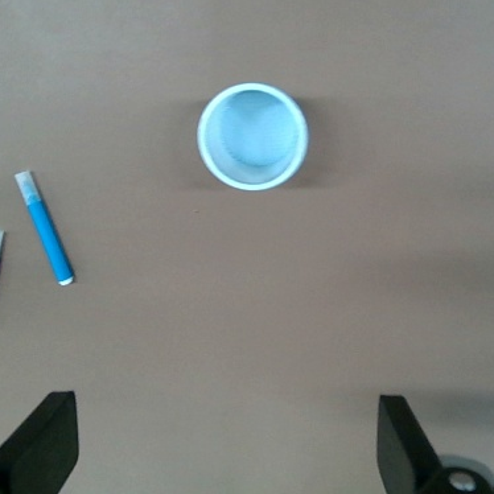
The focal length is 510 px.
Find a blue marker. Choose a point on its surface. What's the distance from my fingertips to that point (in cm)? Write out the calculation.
Where the fingertips would meet: pixel (233, 407), depth ≈ 16.4 cm
Blue marker: pixel (28, 186), depth ≈ 55.0 cm
Ahead = object depth − fingertip depth = 55.0 − 16.4 = 38.6 cm
Right of the fingertips ≈ -24.7 cm
Down from the fingertips ≈ -9.7 cm
Straight-line distance = √(ahead² + right² + down²) = √(38.6² + (-24.7)² + (-9.7)²) = 46.8 cm
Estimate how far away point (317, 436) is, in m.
0.61
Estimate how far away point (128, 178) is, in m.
0.55
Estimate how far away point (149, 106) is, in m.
0.52
